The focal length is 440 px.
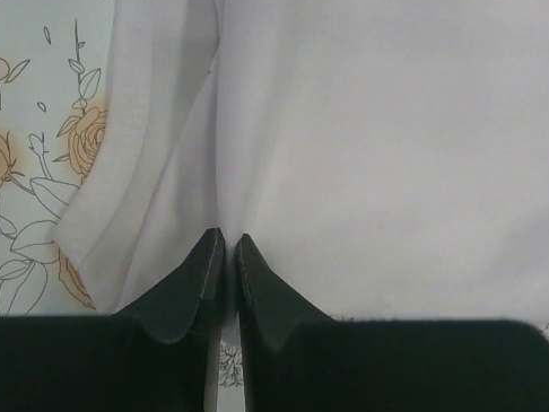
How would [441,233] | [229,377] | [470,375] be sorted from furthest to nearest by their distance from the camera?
[441,233] > [229,377] > [470,375]

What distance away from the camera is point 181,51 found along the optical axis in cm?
16.0

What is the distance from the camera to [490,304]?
0.667 feet

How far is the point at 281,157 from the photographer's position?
0.544 feet

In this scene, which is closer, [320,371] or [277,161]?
[320,371]

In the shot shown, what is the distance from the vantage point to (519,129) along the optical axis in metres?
0.204

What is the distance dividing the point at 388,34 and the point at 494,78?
0.179 ft

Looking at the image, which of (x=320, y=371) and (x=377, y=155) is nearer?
(x=320, y=371)

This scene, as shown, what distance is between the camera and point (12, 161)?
0.143 meters

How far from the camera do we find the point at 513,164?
0.668 feet

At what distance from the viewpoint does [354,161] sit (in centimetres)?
17.9

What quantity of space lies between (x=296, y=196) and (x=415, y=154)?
0.185 feet

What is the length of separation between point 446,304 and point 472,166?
6.0cm

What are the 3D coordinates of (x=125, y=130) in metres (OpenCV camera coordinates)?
(-0.054, -0.027, 0.155)

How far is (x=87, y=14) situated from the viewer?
0.484ft

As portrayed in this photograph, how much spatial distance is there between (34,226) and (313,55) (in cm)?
11.9

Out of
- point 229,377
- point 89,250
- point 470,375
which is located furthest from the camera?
point 229,377

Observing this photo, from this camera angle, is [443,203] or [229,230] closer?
[229,230]

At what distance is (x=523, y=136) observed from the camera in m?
0.204

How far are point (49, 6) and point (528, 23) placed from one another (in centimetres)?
19.5

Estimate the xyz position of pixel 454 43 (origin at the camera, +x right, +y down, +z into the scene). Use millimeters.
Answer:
(75, -68, 190)

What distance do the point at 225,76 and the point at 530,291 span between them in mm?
164

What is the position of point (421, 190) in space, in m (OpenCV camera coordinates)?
(0.061, -0.007, 0.190)
